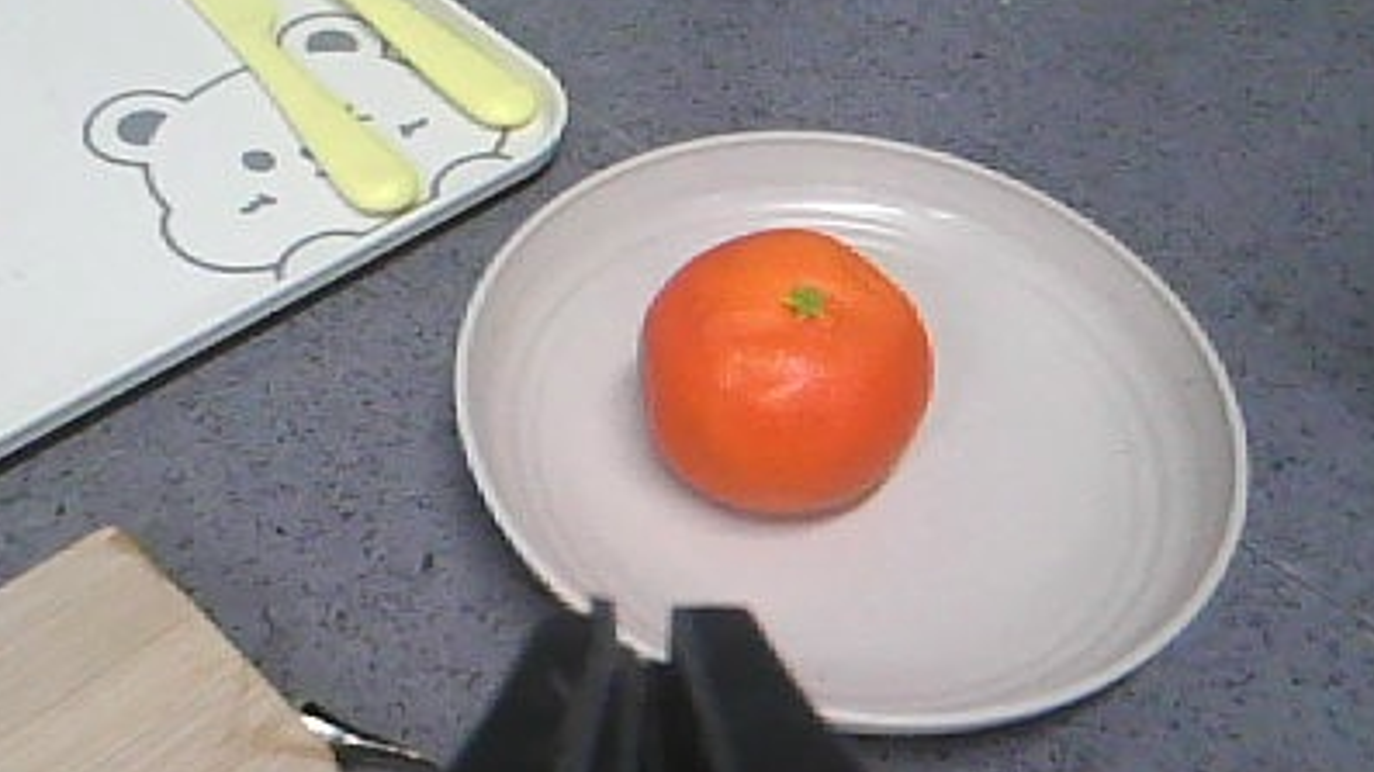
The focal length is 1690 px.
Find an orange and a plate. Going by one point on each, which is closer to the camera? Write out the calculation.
Orange: at (787, 365), depth ~ 39.3 cm
Plate: at (1057, 524), depth ~ 43.3 cm
Compare the depths: 39.3 < 43.3
Answer: orange
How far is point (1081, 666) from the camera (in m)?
0.389
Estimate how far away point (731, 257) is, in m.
0.415
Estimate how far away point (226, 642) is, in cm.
37.2
